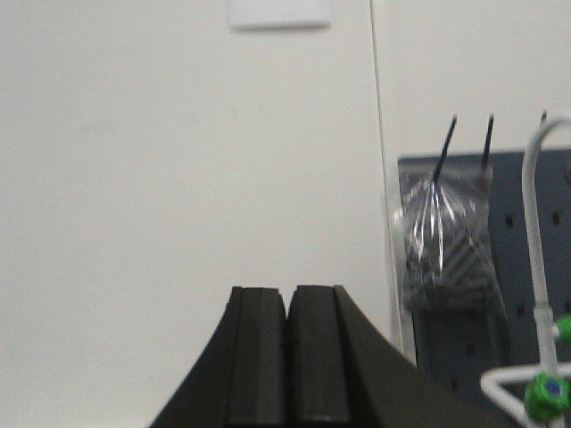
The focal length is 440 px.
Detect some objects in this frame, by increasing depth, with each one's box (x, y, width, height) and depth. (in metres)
1. green pipe connector: [525, 373, 45, 50], 0.482 m
2. white pipe frame: [481, 117, 90, 311], 0.654 m
3. green pipe connector: [556, 316, 15, 29], 0.677 m
4. clear plastic bag: [396, 165, 108, 149], 0.785 m
5. dark pegboard panel: [399, 150, 172, 260], 0.800 m

